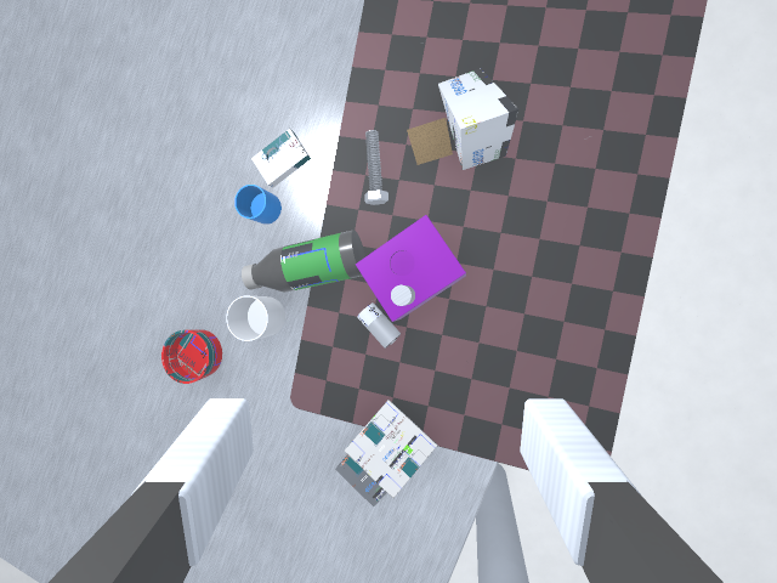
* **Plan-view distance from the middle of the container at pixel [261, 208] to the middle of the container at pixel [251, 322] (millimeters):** 139
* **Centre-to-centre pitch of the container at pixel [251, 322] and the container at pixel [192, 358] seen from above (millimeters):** 108
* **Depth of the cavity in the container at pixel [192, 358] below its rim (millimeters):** 24
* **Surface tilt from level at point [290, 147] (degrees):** 1
